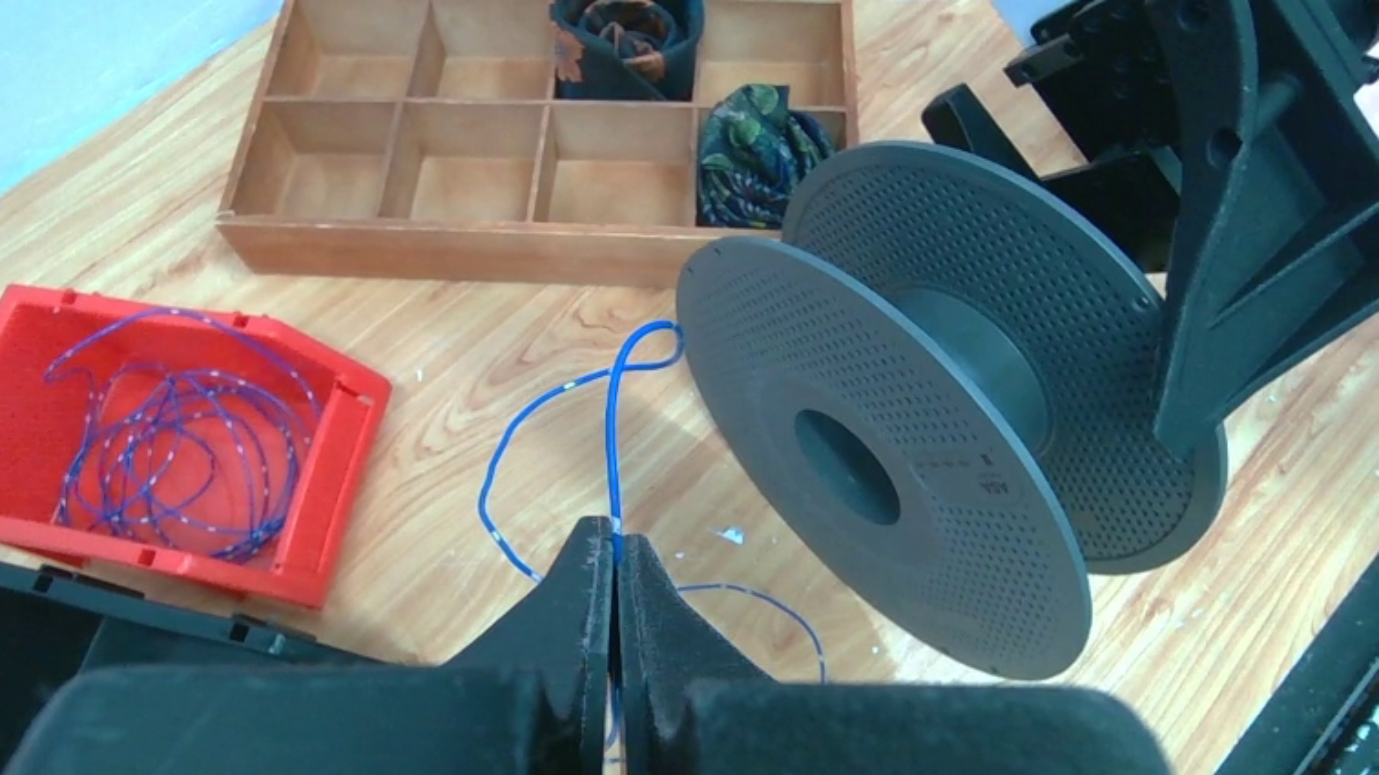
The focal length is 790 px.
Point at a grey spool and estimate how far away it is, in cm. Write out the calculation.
Location: (942, 228)
Endpoints: (861, 148), (1210, 522)
Apparent span = sqrt((1210 - 861)^2 + (522 - 148)^2) = 512 px
Physical span ≈ 15.2 cm
Distance from the camera = focal length * physical span / apparent span = 790 * 15.2 / 512 = 23.5 cm
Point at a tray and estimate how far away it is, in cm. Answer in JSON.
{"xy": [420, 172], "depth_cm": 48.4}
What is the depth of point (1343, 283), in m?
0.21
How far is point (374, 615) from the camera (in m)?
0.39
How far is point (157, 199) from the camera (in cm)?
49.1
